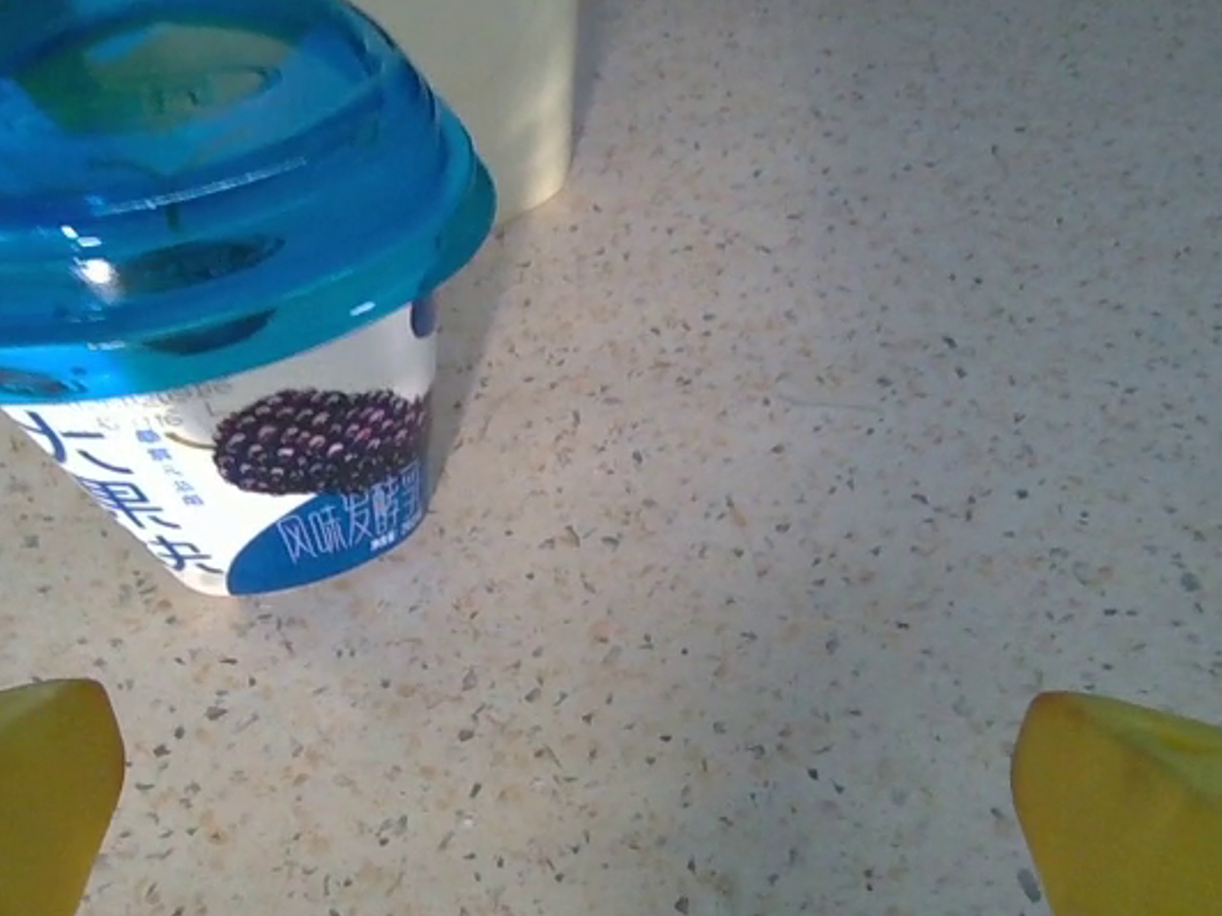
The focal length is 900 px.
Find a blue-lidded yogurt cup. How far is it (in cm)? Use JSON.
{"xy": [162, 210], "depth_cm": 13.0}
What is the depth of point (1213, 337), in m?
0.253
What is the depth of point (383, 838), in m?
0.172
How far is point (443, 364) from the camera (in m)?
0.252
